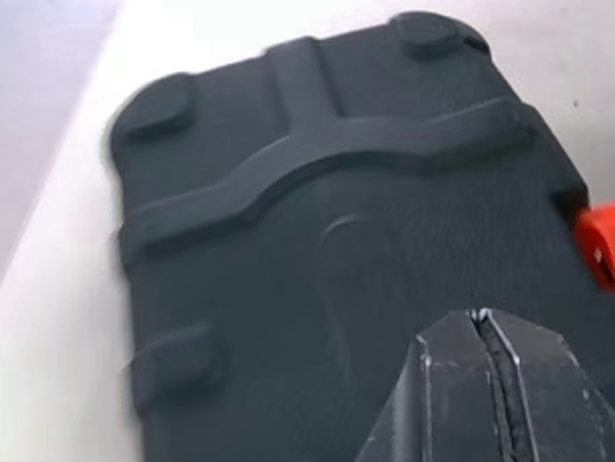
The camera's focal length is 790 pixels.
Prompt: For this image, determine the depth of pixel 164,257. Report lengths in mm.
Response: roughly 231 millimetres

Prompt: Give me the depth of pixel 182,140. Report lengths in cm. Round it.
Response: roughly 27 centimetres

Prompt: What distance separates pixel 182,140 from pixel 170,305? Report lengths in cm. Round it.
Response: roughly 7 centimetres

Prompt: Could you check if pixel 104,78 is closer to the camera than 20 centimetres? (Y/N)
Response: N

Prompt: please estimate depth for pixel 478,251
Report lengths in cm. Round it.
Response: roughly 20 centimetres

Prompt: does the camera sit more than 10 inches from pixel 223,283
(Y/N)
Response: N

